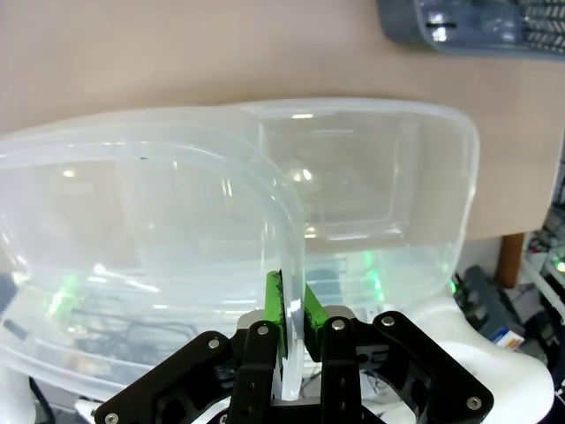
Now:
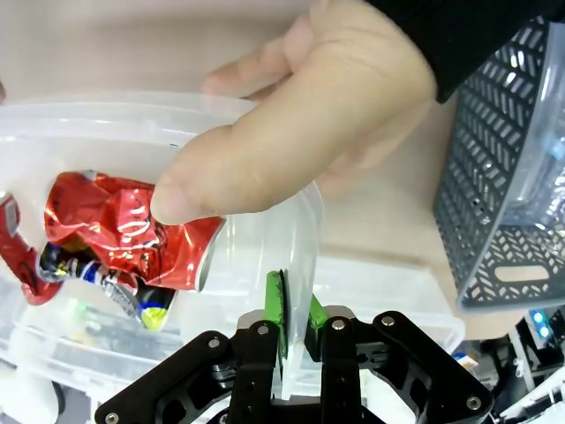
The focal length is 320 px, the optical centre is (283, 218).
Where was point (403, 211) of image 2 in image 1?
[353, 35]
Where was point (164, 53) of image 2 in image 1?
out of view
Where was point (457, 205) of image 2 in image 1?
out of view
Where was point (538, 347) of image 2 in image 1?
out of view
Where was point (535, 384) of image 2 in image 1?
out of view
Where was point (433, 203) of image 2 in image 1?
[381, 22]
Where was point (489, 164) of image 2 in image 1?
out of view
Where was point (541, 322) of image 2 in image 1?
out of view
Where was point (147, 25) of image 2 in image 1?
out of view
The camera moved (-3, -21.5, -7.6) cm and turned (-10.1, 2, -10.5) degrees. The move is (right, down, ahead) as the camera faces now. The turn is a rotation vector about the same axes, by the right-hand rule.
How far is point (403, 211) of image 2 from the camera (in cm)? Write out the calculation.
Same point in image 1: (353, 35)
Lens distortion: too large to triangulate
Estimated depth ≈ 33.2 cm
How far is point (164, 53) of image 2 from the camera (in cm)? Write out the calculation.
Same point in image 1: out of view, so can't triangulate
Estimated depth ≈ 24.3 cm
